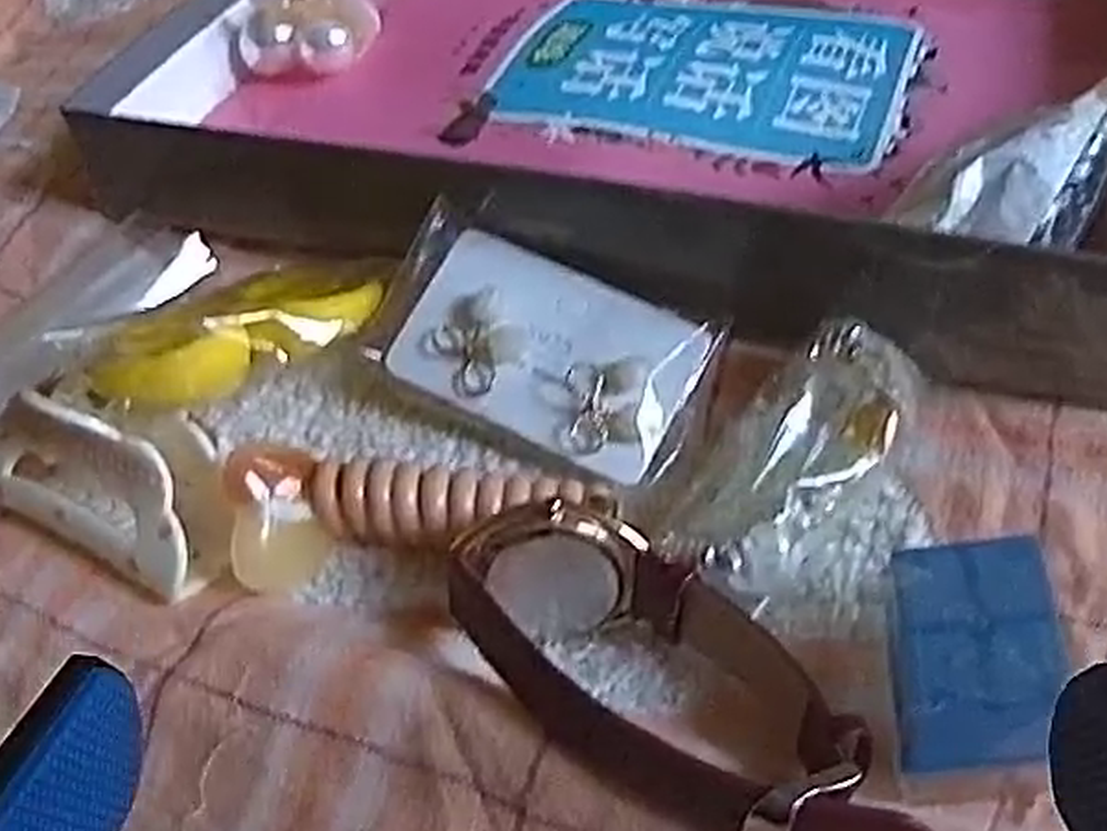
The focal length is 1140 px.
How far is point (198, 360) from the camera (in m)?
0.233
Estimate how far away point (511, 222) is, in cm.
25.7
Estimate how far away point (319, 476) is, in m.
0.231
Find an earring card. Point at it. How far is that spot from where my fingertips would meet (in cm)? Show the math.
Where the fingertips would meet: at (604, 675), depth ≈ 12.9 cm
Earring card: at (551, 351), depth ≈ 24.8 cm
Ahead = object depth - fingertip depth = 24.8 - 12.9 = 11.9 cm
Right of the fingertips ≈ -1.1 cm
Down from the fingertips ≈ -3.9 cm
Straight-line distance = √(ahead² + right² + down²) = √(11.9² + (-1.1)² + (-3.9)²) = 12.6 cm
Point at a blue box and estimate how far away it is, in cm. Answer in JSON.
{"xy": [975, 655], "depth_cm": 17.6}
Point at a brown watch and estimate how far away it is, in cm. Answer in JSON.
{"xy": [625, 645], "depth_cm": 21.0}
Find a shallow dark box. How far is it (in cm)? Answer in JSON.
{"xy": [606, 249], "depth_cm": 25.2}
